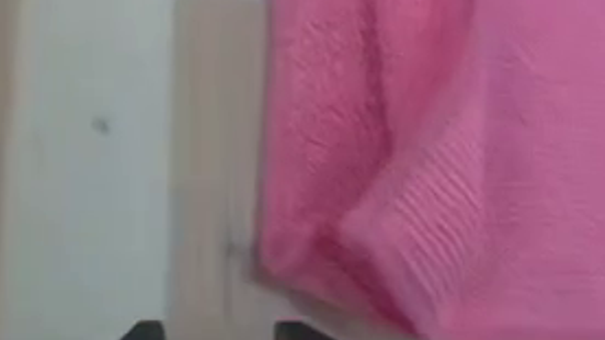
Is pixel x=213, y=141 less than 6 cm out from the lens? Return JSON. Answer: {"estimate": false}
